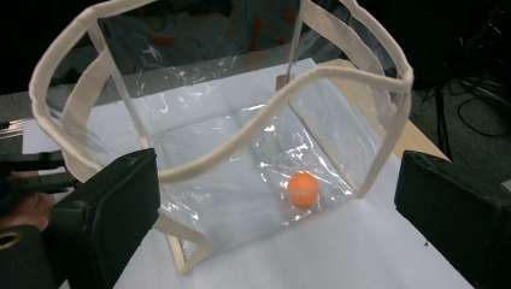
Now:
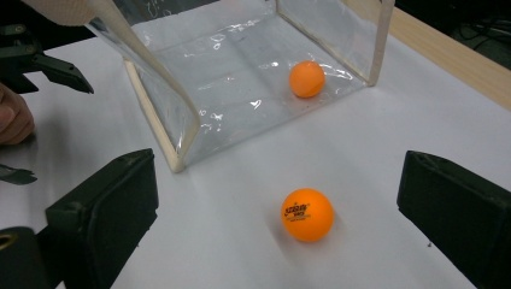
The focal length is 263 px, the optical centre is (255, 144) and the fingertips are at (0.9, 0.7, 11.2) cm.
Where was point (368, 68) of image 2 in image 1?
[360, 179]
